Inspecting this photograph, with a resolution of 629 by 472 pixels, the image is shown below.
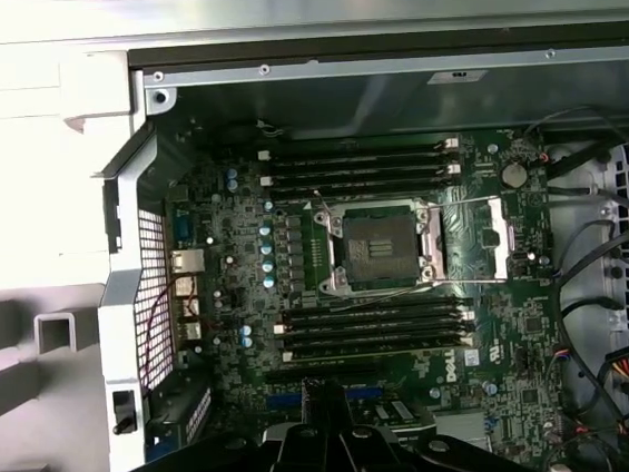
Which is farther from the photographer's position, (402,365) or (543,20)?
(543,20)

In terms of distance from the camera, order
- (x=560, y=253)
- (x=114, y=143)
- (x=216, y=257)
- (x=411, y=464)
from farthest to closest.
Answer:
1. (x=560, y=253)
2. (x=216, y=257)
3. (x=114, y=143)
4. (x=411, y=464)

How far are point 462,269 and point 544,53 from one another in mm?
185

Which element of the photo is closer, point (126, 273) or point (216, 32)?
point (126, 273)

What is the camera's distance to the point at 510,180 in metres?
0.362

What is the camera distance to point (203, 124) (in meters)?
0.286

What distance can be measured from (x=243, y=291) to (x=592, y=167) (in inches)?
12.48

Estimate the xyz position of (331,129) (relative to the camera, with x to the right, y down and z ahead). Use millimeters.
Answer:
(13, -81, 340)

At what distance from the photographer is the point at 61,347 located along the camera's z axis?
0.354m

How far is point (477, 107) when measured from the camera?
12.30 inches

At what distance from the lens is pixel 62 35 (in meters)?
0.369

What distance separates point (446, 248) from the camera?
0.360 meters

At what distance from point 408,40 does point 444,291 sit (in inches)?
8.25

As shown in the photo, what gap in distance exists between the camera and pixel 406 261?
0.357 meters

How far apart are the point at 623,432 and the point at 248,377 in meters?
0.296

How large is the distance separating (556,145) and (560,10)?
0.116 meters

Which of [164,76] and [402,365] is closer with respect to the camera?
[164,76]

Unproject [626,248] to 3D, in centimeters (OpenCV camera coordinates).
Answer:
(25.0, 1.0, 36.0)

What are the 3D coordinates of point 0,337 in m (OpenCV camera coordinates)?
(-0.247, 0.080, 0.332)

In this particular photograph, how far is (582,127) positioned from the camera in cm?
37.7

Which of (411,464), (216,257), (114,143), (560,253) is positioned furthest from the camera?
(560,253)

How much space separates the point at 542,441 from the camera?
0.359 m

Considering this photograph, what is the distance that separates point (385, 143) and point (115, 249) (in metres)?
0.231
